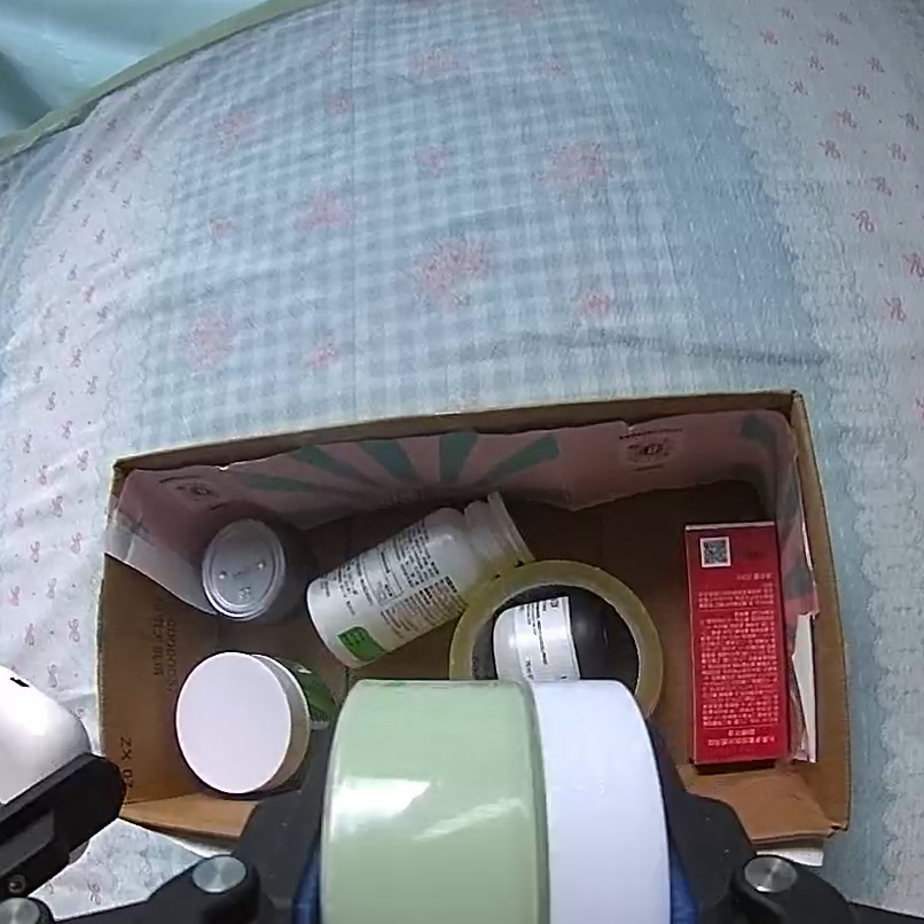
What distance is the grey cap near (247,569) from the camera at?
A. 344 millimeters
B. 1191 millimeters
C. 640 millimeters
A.
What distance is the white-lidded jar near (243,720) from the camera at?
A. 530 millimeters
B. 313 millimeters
B.
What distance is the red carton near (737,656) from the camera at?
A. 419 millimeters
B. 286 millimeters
B.
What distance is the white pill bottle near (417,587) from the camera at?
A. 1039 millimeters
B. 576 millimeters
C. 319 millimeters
C.
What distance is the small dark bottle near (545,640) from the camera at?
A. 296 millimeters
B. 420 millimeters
A.
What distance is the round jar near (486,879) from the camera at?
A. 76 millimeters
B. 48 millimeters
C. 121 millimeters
A.
